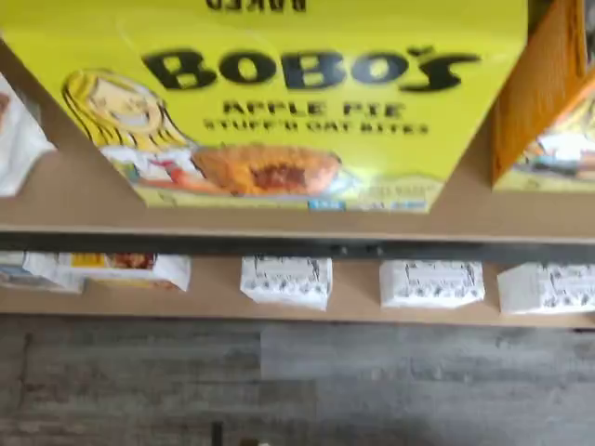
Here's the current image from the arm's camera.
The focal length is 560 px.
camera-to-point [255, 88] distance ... 19 cm
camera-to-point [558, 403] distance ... 96 cm
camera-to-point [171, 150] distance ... 24 cm
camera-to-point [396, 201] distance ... 29 cm
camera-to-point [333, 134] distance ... 22 cm
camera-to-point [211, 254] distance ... 36 cm
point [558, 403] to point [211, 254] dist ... 83 cm
